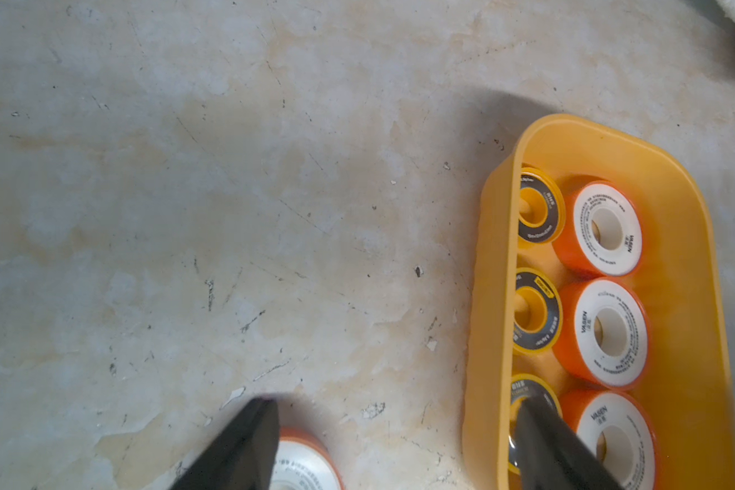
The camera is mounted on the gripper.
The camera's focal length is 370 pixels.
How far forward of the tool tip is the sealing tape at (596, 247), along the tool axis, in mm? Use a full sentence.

Only counting the approach direction, the sealing tape at (596, 247) is forward of the fingertip plane by 165 mm.

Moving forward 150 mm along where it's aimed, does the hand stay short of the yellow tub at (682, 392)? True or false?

false

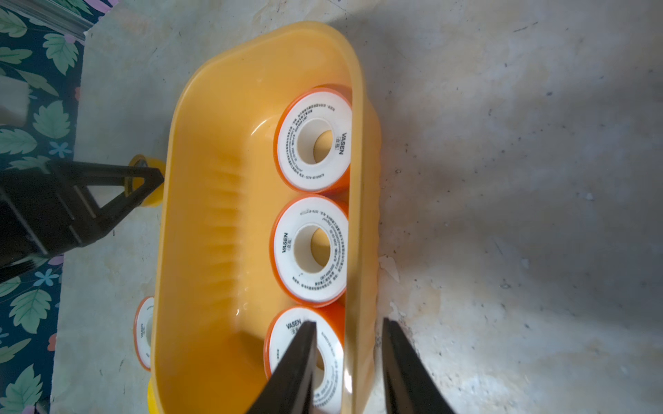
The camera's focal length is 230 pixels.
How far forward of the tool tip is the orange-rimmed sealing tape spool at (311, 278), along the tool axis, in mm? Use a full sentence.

Only counting the approach direction, the orange-rimmed sealing tape spool at (311, 278) is forward of the fingertip plane by 55 mm.

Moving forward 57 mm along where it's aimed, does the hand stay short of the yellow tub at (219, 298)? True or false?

true

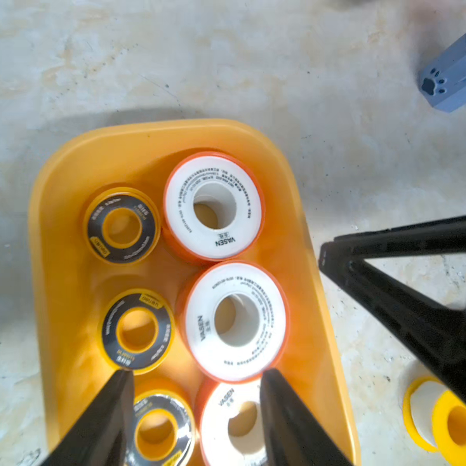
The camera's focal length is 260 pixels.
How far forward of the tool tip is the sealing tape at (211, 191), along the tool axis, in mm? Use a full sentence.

Only counting the approach direction, the sealing tape at (211, 191) is forward of the fingertip plane by 116 mm.

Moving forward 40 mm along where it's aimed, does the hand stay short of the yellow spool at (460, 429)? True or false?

true

